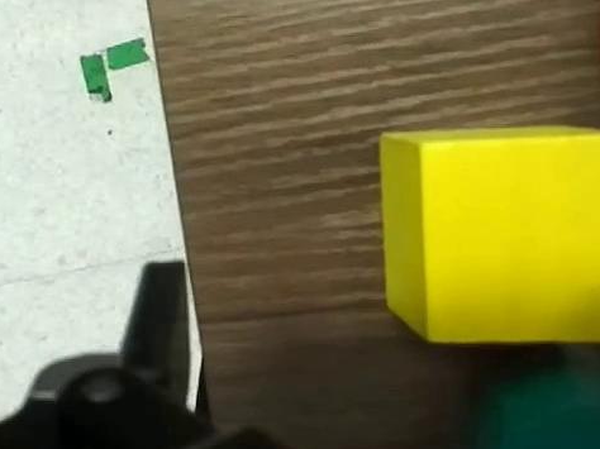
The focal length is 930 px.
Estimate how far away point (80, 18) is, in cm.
93.9
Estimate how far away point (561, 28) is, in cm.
19.6
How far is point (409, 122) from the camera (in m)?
0.204
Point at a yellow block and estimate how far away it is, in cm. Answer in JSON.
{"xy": [505, 196], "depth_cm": 17.7}
